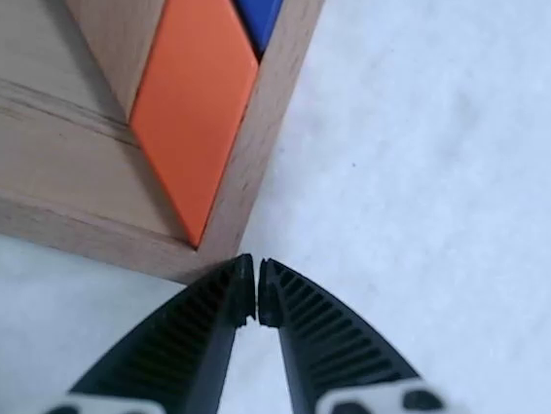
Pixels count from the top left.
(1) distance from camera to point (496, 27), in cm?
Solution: 11.9 centimeters
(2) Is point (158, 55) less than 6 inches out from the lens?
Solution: yes
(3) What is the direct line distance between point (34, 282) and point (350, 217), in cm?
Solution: 8.9 centimeters
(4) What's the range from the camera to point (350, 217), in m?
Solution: 0.126 meters
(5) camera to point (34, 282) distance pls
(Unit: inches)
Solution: 4.7 inches
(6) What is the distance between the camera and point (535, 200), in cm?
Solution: 13.1 centimeters
